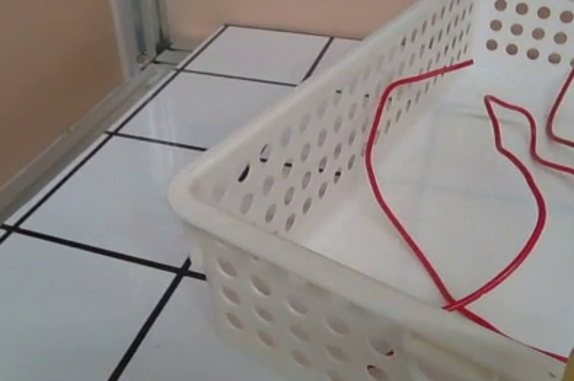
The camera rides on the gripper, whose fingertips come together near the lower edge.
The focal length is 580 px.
how far forward must the claw go to be level with the white basket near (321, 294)
a. 2 centimetres b. 4 centimetres c. 6 centimetres d. 1 centimetre
=> c. 6 centimetres
Relative to the TCP, is the white basket off to the right?
a. Yes b. No
=> a. Yes
